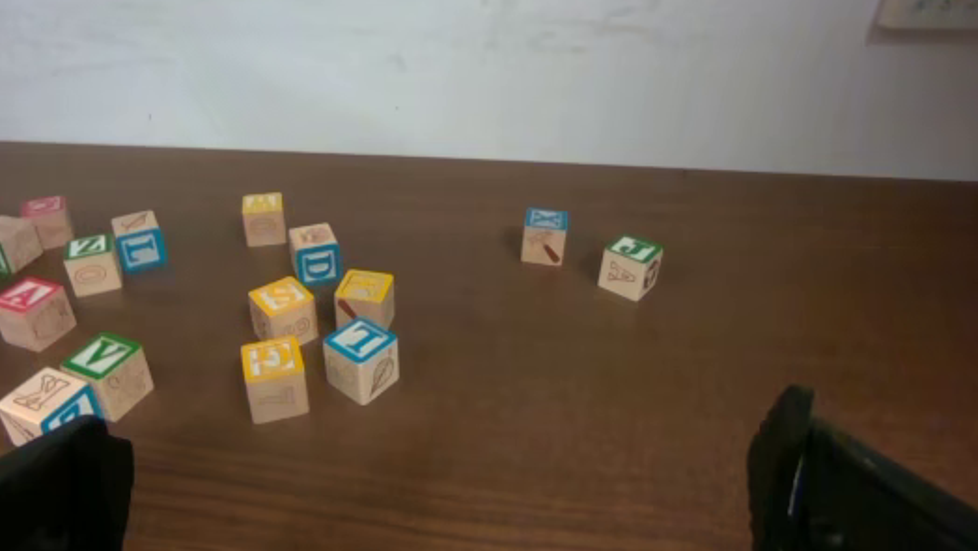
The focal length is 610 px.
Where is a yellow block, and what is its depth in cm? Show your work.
Location: (271, 357)
Edge pixels: (244, 364), (299, 353)
Size in pixels = sqrt((299 - 244)^2 + (364 - 353)^2) = 56 px
Real size: about 2.9 cm
Distance from the camera = focal length * real size / size in pixels = 610 * 2.9 / 56 = 31.6 cm
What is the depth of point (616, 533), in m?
0.27
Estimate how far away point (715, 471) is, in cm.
29.5
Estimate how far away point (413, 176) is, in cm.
59.6
